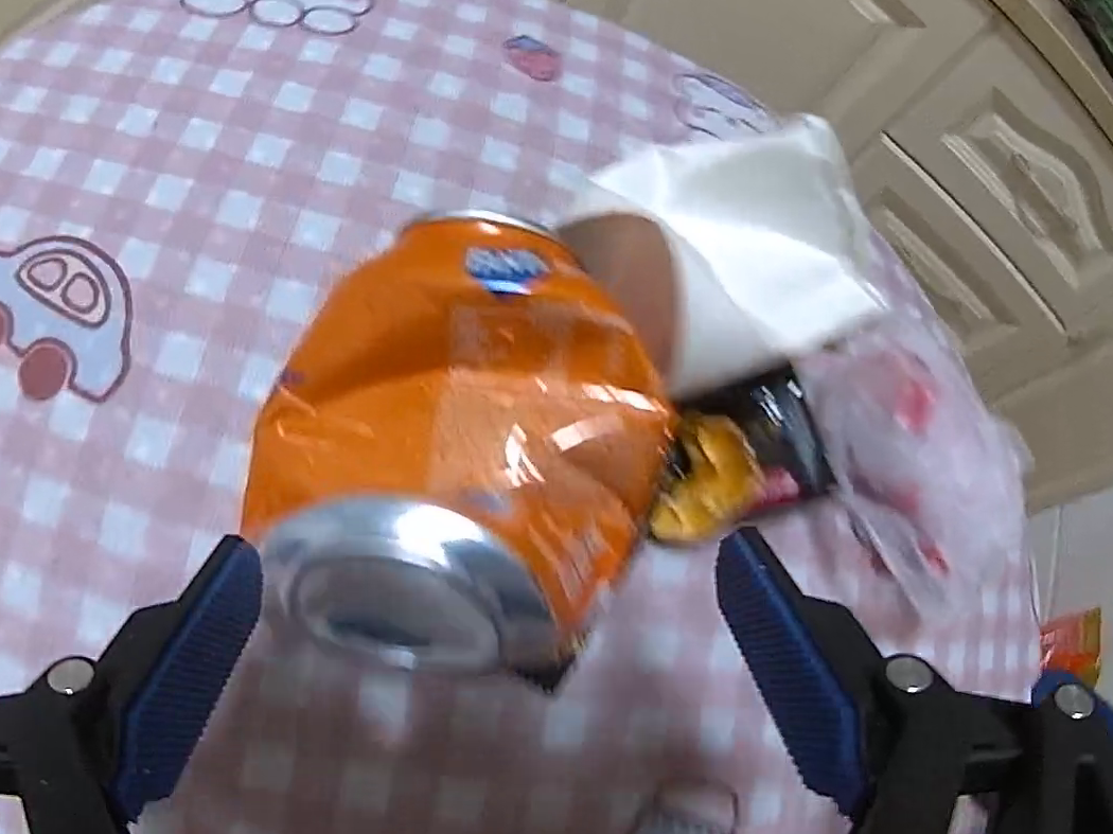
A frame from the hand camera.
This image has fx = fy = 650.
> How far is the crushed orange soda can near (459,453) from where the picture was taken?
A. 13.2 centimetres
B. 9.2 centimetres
A. 13.2 centimetres
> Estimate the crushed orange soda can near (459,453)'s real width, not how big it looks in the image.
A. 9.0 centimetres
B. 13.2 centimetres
A. 9.0 centimetres
